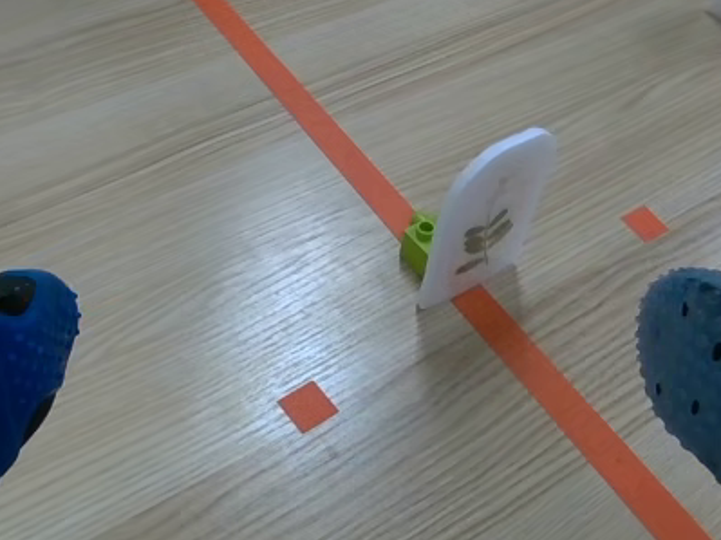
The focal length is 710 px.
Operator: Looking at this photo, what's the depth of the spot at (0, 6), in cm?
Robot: I'd say 48.1 cm.
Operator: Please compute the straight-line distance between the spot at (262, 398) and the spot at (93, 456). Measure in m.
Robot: About 0.079 m.
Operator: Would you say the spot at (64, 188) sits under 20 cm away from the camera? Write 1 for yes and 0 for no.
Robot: 0
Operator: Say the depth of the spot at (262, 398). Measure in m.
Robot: About 0.325 m.
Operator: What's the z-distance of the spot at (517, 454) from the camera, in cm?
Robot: Estimated at 32.1 cm.
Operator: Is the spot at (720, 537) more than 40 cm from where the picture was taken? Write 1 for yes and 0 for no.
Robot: 0
